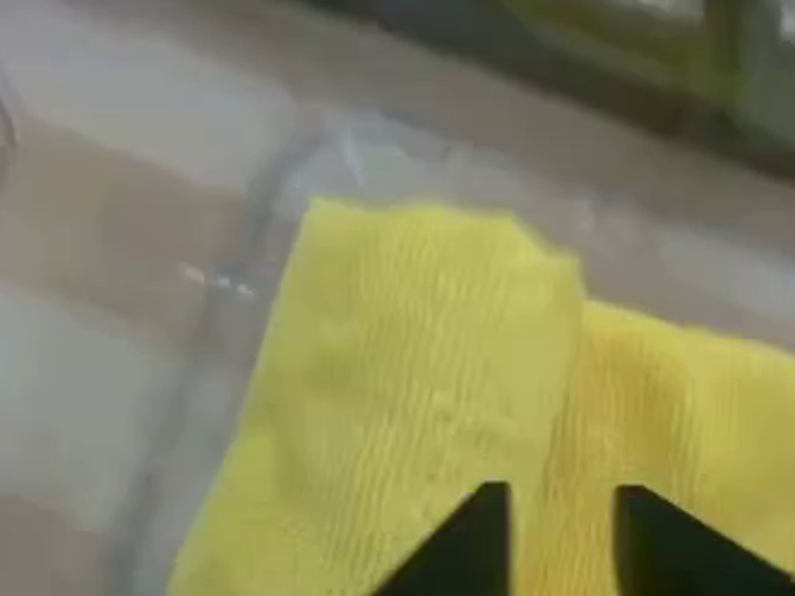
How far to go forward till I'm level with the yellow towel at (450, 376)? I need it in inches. 1.6in
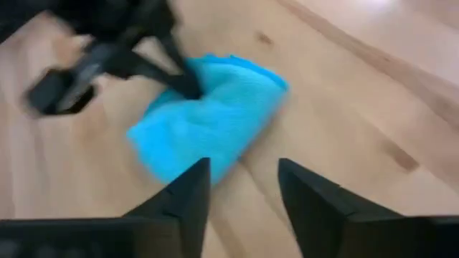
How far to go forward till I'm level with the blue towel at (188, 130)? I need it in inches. 2.9in
